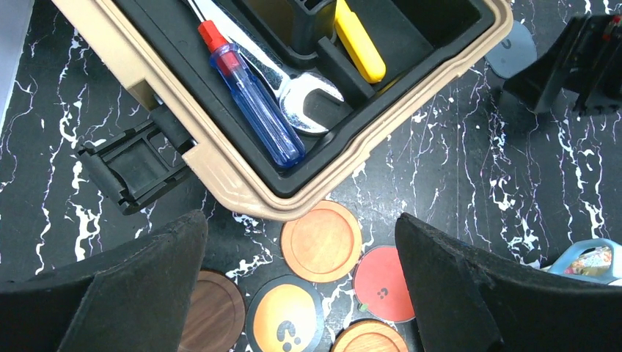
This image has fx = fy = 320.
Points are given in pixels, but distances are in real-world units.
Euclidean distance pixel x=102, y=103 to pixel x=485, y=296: 39.3 cm
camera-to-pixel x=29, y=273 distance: 30.7 cm
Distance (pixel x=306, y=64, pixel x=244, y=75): 4.9 cm
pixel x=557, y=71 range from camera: 32.7 cm
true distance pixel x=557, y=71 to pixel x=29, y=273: 57.2 cm
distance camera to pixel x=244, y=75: 22.3 cm
